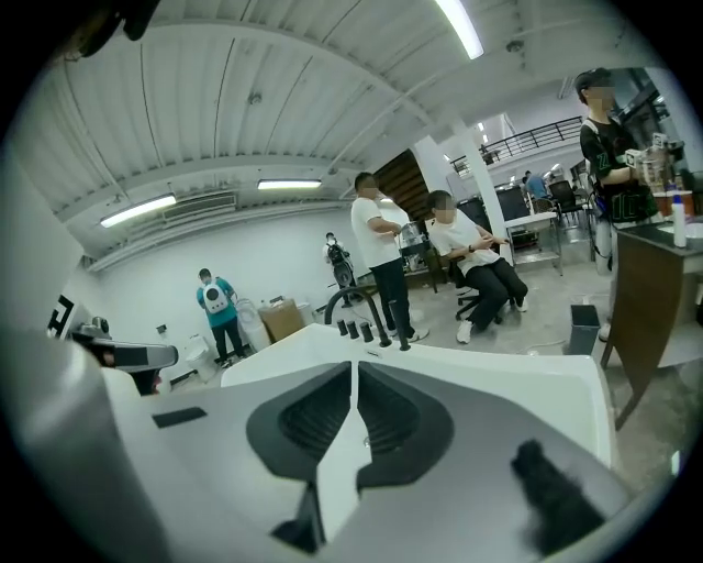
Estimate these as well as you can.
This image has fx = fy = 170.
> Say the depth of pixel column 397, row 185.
391 centimeters
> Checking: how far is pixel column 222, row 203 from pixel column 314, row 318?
293 centimeters
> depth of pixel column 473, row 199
232 centimeters
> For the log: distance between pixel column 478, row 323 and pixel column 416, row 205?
404 centimeters
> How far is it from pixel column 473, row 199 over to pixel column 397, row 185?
215 centimeters
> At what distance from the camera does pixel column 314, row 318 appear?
362 centimeters
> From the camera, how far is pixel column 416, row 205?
429 centimeters
